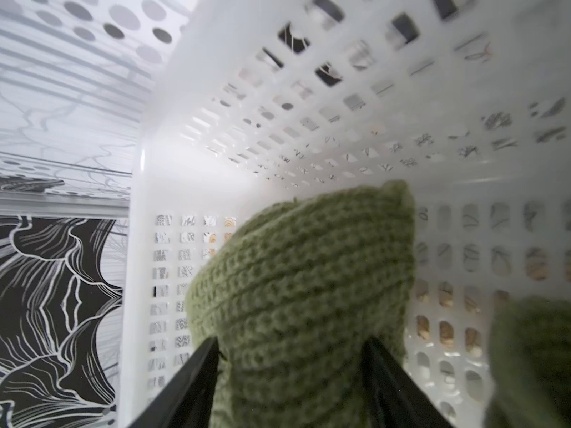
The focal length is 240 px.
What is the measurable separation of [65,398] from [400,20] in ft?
2.414

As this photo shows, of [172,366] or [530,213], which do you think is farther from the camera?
[172,366]

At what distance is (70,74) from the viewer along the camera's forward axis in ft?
0.615

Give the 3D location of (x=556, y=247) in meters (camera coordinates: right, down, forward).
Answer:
(0.094, 0.011, 0.081)

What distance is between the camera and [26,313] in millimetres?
464

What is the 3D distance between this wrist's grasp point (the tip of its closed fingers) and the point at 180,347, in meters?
0.106

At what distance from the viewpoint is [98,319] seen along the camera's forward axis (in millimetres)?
528

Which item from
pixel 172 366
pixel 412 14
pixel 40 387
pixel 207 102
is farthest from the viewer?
pixel 40 387

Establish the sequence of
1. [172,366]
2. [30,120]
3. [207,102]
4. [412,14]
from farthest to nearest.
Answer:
[30,120] → [172,366] → [207,102] → [412,14]

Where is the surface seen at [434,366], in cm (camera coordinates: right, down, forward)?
(6.8, 6.5, 10.9)

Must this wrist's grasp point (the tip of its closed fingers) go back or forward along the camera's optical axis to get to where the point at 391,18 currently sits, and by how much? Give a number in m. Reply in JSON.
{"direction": "back", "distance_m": 0.031}

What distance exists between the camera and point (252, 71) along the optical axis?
0.309 ft

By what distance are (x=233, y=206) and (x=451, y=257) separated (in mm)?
144

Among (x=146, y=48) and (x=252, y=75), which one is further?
(x=146, y=48)

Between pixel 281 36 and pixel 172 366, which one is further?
pixel 172 366

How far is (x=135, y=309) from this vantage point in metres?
0.151

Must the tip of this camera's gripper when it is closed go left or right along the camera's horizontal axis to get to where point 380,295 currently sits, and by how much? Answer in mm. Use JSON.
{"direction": "right", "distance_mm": 36}

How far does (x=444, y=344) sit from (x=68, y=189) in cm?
61.0

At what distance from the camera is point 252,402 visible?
0.268ft

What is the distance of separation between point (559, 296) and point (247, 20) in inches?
5.33

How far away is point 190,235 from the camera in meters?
0.171

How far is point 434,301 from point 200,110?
145mm

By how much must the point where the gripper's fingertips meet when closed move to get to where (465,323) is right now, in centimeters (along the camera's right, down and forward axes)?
(7.4, -0.7, 0.5)

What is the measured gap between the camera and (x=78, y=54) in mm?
168

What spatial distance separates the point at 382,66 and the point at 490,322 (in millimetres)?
101

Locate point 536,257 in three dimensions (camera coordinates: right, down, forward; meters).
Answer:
(0.091, 0.015, 0.085)

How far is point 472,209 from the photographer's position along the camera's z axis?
0.321 feet
